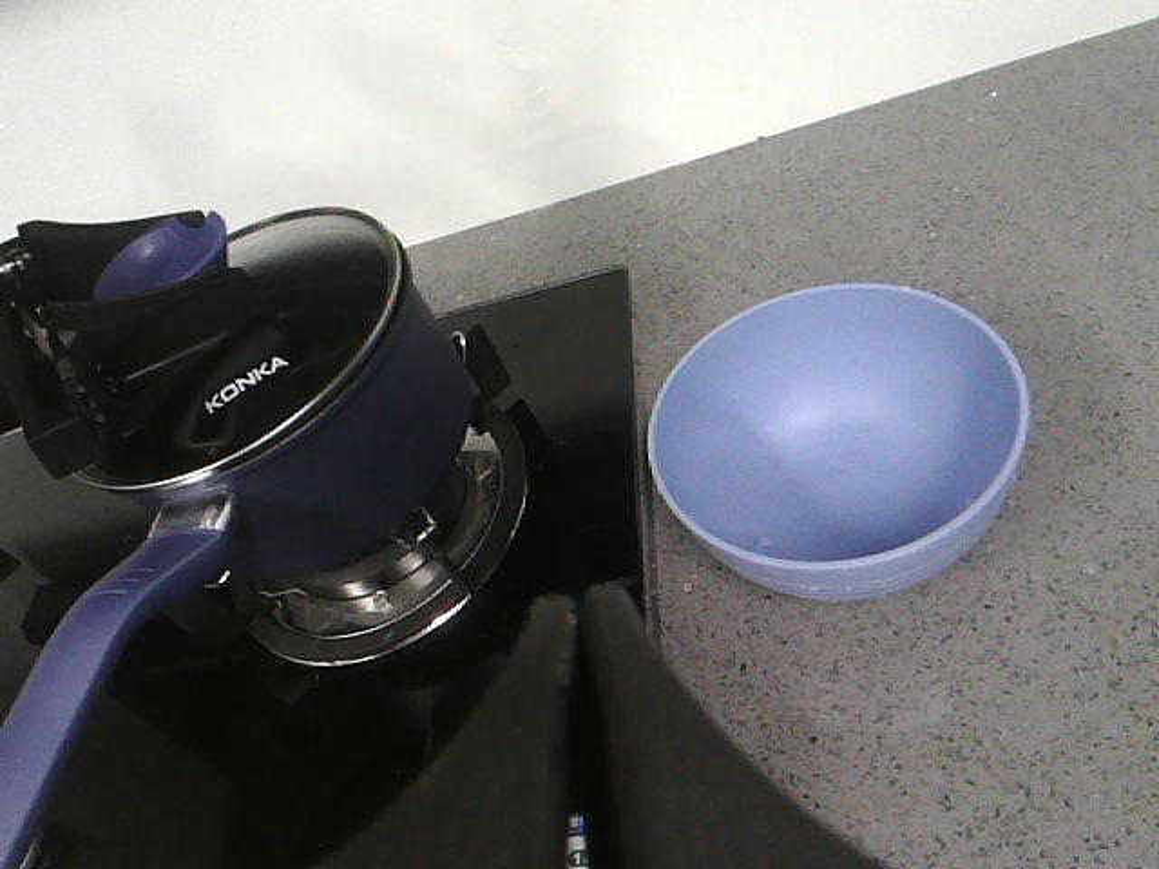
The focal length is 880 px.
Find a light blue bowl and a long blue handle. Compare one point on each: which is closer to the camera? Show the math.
Light blue bowl: pixel (839, 435), depth: about 43.0 cm
Long blue handle: pixel (174, 562), depth: about 32.9 cm
Depths: 32.9 < 43.0
Answer: long blue handle
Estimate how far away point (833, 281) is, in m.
0.515
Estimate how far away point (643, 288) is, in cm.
56.9
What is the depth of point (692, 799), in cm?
6.9
